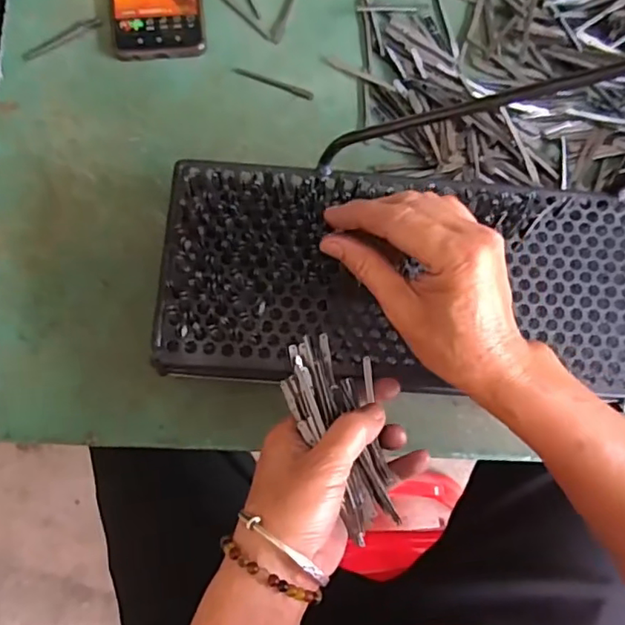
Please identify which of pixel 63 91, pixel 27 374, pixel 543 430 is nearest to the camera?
pixel 543 430

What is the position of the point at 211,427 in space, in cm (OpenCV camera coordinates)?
(-7.5, 8.7, 41.8)

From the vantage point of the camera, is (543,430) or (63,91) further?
(63,91)

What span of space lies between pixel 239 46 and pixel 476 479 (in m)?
0.441

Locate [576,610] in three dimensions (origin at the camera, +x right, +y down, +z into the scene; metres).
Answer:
(0.199, 0.227, 0.422)

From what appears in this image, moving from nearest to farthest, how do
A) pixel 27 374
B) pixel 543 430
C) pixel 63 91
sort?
pixel 543 430 < pixel 27 374 < pixel 63 91

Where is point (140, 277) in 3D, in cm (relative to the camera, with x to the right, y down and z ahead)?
(-13.5, -2.5, 44.7)

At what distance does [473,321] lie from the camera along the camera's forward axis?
0.293m

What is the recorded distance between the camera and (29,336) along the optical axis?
428 millimetres

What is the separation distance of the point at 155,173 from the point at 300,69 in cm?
15.3

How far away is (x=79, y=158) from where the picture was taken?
46.7 centimetres

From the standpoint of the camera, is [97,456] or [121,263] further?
[97,456]

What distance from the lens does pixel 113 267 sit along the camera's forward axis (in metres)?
0.447

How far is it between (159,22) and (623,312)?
1.393ft

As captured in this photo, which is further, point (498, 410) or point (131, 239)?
point (131, 239)

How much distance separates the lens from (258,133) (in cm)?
48.7

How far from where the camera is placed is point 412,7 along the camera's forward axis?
519mm

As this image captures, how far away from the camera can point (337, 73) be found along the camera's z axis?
0.501m

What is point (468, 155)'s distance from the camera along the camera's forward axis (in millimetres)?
483

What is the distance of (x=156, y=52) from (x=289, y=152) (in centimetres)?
13.8

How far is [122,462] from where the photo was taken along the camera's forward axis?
1.696 ft

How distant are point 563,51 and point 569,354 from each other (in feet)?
0.911

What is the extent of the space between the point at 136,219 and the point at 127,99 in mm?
103
